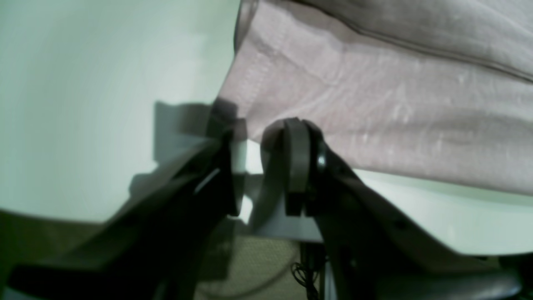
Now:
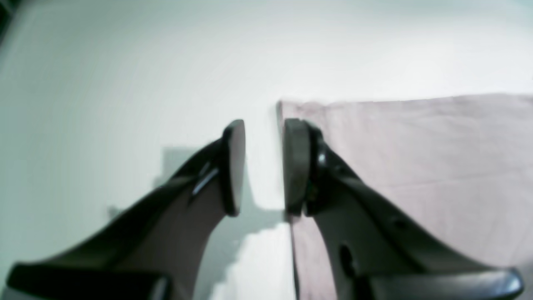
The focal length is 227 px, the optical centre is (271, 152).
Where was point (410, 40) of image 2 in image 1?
out of view
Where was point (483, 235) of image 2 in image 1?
out of view
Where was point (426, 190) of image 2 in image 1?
out of view
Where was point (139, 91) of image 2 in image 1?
out of view
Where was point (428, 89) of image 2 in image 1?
out of view
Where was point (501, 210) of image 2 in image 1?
out of view
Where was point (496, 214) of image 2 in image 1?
out of view
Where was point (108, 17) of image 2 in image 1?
out of view
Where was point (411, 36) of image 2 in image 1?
out of view
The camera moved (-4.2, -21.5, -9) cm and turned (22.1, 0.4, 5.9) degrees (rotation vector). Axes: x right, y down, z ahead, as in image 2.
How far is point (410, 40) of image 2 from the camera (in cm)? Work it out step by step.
Same point in image 1: out of view, so can't triangulate
Estimated depth ≈ 30.4 cm
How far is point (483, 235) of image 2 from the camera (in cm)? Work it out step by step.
Same point in image 1: out of view, so can't triangulate
Estimated depth ≈ 22.8 cm
